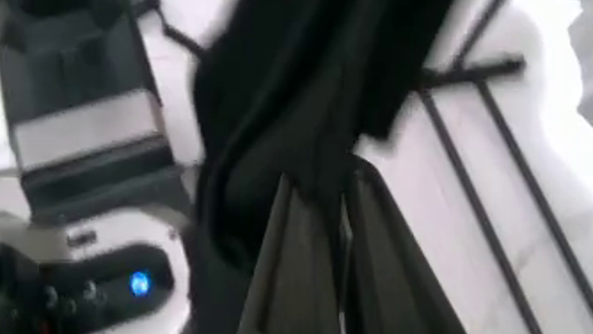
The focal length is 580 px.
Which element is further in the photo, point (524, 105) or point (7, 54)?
point (524, 105)

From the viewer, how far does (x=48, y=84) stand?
58.4 centimetres

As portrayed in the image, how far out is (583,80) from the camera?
1302 mm

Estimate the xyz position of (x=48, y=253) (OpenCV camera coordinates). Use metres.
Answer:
(-0.227, 0.078, 0.516)

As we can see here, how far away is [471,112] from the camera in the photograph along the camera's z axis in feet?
4.244

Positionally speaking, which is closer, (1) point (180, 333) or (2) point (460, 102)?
(1) point (180, 333)

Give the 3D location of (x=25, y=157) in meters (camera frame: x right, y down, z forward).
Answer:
(-0.264, -0.010, 0.551)

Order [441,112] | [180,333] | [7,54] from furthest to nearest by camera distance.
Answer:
[441,112] → [7,54] → [180,333]

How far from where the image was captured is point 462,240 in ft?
3.779

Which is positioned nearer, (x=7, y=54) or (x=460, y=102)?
(x=7, y=54)

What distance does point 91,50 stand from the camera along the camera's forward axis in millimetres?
599

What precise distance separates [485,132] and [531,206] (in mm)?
188

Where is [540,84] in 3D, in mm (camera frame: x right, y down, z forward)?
(562, -191, 1353)

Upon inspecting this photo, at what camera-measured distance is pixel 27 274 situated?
453mm

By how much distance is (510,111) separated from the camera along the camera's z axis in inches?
51.62

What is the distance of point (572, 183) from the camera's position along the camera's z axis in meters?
1.249

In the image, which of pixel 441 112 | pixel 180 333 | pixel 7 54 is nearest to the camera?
pixel 180 333

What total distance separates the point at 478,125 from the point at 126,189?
3.018 feet

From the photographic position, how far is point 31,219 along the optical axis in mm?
538

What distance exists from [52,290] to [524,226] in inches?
38.20

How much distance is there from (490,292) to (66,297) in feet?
2.787

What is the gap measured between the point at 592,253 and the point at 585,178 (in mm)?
169

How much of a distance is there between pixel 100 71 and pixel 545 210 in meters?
0.968
